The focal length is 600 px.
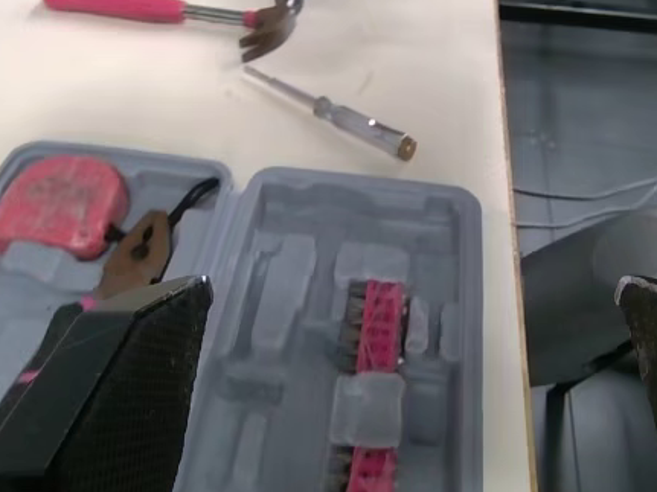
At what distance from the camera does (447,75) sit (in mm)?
405

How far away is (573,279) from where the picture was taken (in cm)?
43.7

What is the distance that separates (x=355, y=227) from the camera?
0.998 ft

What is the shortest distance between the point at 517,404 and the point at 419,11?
31.2 centimetres

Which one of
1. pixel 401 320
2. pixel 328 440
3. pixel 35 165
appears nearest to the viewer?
pixel 328 440

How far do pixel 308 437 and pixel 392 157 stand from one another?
0.178 metres

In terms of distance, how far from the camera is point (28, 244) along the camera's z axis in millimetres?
291

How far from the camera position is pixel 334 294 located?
27.9 centimetres

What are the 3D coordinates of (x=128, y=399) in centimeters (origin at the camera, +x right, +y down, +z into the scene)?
(-2.3, 1.7, 6.9)

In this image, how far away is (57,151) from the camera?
326 mm

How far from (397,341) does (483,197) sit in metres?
0.117

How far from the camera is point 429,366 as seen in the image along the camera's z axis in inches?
10.13

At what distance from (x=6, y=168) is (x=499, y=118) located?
285mm

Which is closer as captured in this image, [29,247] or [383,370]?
[383,370]

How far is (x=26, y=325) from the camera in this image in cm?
27.0

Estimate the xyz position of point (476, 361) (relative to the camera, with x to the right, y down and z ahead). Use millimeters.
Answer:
(64, 50, 259)

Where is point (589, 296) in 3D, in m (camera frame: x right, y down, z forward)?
(0.188, 0.036, 0.424)

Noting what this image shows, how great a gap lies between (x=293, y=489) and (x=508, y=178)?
213 millimetres

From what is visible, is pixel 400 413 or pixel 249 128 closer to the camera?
pixel 400 413

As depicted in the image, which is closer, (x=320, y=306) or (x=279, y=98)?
(x=320, y=306)

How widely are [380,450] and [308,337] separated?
0.059 m

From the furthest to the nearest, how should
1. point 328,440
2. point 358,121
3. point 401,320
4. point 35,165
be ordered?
point 358,121 > point 35,165 > point 401,320 > point 328,440

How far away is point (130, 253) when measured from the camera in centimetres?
28.9
